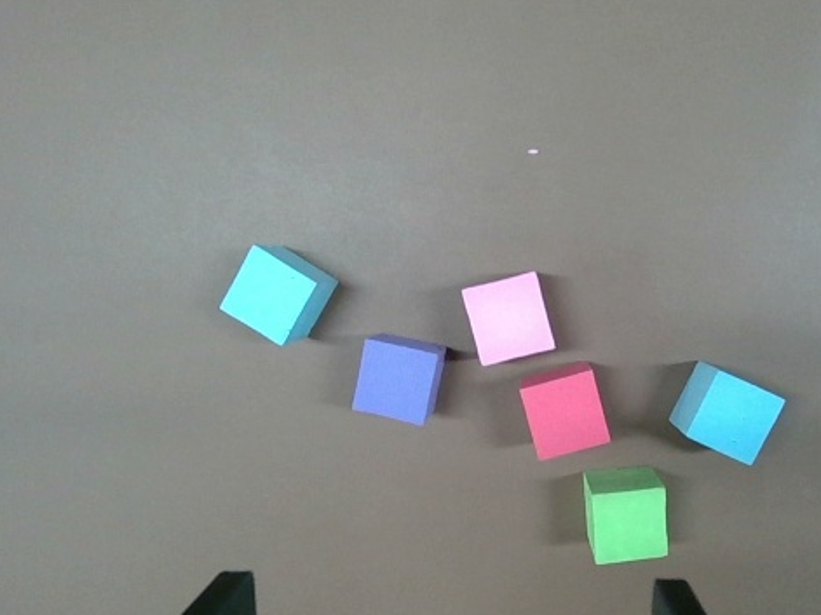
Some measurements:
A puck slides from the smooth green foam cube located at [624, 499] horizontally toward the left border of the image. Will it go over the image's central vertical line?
Yes
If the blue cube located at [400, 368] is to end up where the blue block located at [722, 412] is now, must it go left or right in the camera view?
Right
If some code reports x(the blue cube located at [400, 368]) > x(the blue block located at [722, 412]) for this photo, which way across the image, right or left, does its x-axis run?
Left
